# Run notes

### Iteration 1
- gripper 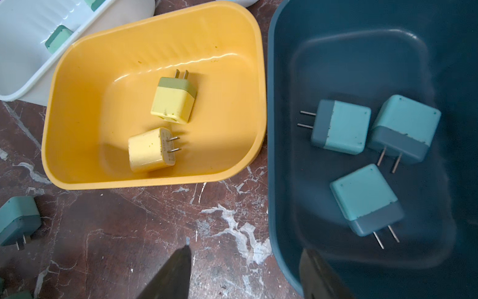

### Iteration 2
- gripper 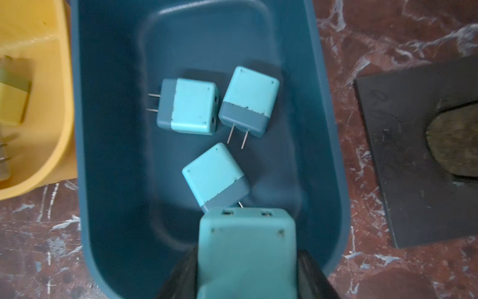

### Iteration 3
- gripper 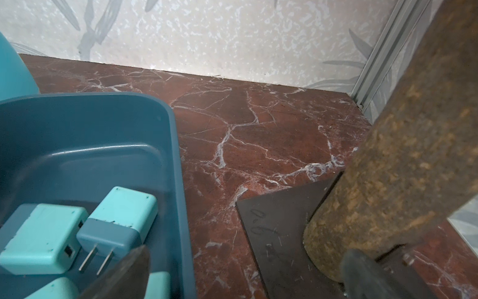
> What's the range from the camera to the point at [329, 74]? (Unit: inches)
about 18.3 inches
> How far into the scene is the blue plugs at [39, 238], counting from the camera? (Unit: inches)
about 5.9 inches
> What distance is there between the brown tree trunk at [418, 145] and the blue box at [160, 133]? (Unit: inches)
about 8.9 inches
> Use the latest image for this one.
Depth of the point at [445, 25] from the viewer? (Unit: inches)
about 3.0 inches
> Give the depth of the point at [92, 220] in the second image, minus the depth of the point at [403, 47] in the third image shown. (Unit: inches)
-10.2 inches
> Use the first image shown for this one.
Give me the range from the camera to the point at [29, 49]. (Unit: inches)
about 13.4 inches
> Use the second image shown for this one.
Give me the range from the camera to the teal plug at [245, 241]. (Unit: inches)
about 3.1 inches
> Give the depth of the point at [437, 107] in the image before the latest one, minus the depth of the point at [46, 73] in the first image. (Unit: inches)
-2.8 inches
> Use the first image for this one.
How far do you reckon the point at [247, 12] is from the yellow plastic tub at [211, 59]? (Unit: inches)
about 3.4 inches
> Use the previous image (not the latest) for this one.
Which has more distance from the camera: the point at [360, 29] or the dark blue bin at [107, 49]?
the point at [360, 29]
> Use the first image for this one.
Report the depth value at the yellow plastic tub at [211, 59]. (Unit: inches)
about 10.2 inches
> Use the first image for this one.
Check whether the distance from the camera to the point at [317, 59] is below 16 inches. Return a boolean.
true
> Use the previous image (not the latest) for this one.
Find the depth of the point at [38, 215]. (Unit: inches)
about 8.1 inches
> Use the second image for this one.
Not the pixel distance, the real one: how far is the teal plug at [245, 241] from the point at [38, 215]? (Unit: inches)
about 9.2 inches
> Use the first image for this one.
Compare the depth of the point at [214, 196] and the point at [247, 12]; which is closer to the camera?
the point at [247, 12]
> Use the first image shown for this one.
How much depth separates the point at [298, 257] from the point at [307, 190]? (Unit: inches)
about 1.2 inches
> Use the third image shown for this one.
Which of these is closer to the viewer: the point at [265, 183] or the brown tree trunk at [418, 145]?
the brown tree trunk at [418, 145]
